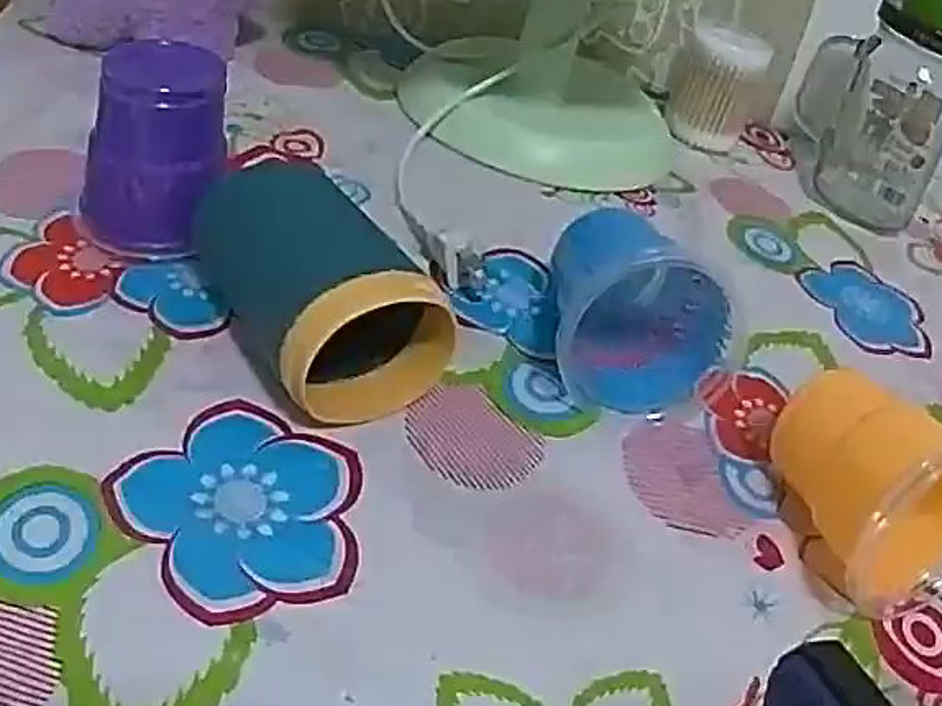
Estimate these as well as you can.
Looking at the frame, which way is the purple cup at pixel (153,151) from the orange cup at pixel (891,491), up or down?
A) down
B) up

B)

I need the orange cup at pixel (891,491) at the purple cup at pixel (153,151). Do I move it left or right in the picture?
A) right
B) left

B)

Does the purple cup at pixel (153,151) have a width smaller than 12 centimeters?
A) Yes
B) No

A)

